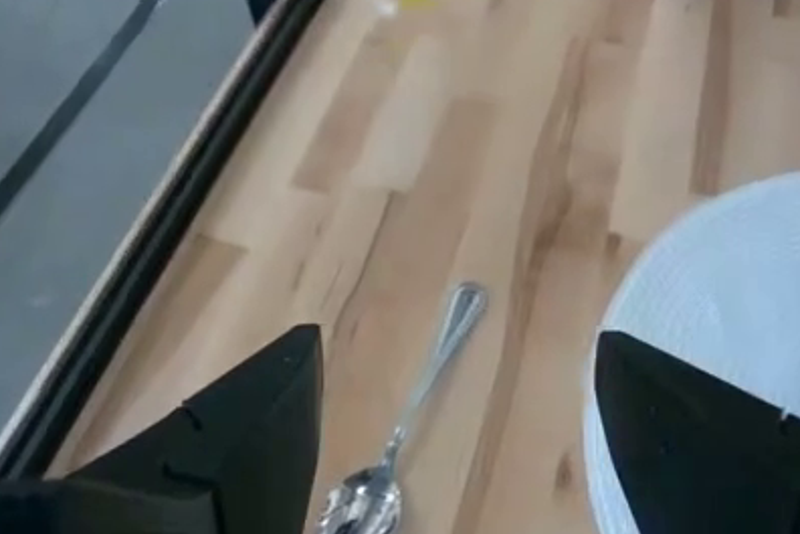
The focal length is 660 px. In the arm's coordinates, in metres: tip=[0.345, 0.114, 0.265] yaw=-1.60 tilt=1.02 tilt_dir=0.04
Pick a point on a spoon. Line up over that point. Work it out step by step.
Spoon: at (358, 522)
Going straight down, the gripper lands: below the picture
Error right in the picture ≈ -0.064 m
Error up in the picture ≈ 0.040 m
Picture right, in the arm's axes = (cos(yaw), sin(yaw)) = (cos(-1.60), sin(-1.60)) = (-0.029, -1.000)
Picture up, in the arm's axes = (-sin(yaw), cos(yaw)) = (1.000, -0.029)
Move = error right × picture right + error up × picture up = -0.064 × (-0.029, -1.000) + 0.040 × (1.000, -0.029) = (0.042, 0.063) m
New position = tip + move = (0.345, 0.114) + (0.042, 0.063) = (0.387, 0.177) m
Distance to move = √(0.042² + 0.063²) = 0.076 m
Lined up before moving (within 0.02 m)? 0.076 ≥ 0.02, so no
